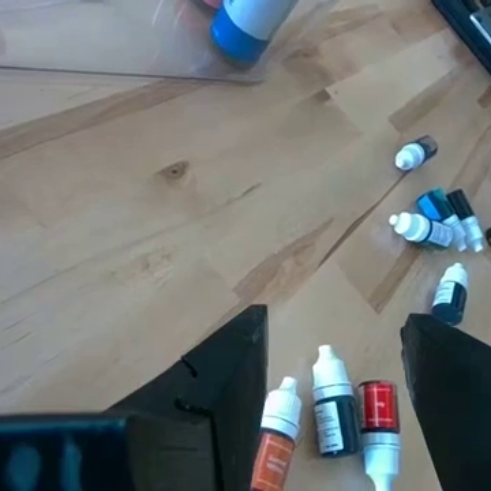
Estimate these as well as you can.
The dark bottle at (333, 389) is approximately two centimetres in width.
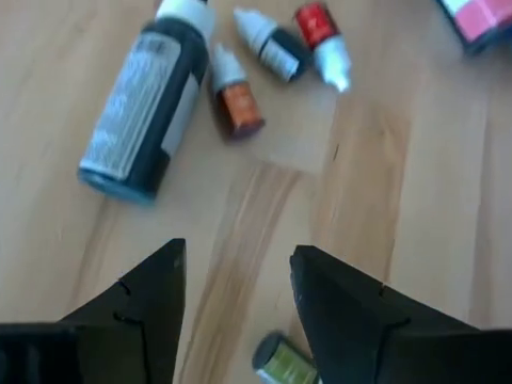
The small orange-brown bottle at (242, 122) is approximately two centimetres in width.
